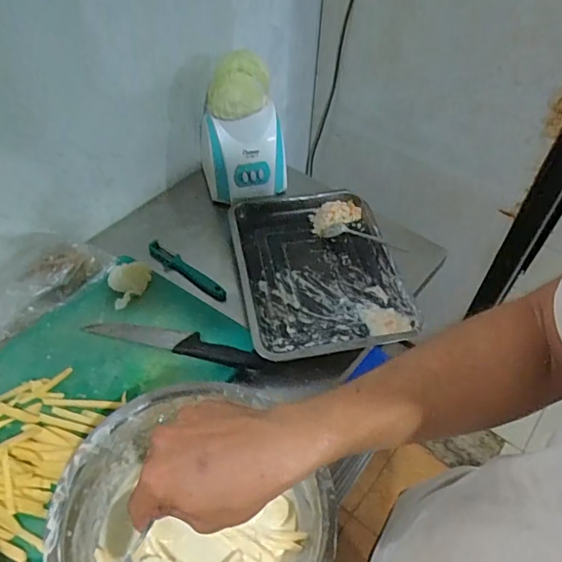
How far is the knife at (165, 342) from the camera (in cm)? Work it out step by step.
Edges: (91, 324), (263, 364)
Actual size across the view ≈ 25.7 cm
Size in the image = √((263 - 91)² + (364 - 324)²) = 177 px
Focal length ≈ 500 px
Depth = focal length × actual size / size in the image = 500 × 25.7 / 177 = 72.6 cm
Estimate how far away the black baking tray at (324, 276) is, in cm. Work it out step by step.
Edges: (240, 285), (392, 257)
Actual size across the view ≈ 25.8 cm
Size in the image = √((392 - 240)² + (285 - 257)²) = 155 px
Depth = focal length × actual size / size in the image = 500 × 25.8 / 155 = 83.2 cm
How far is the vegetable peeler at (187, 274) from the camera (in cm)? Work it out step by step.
Edges: (148, 246), (226, 297)
Actual size across the view ≈ 15.4 cm
Size in the image = √((226 - 148)² + (297 - 246)²) = 93 px
Depth = focal length × actual size / size in the image = 500 × 15.4 / 93 = 82.8 cm
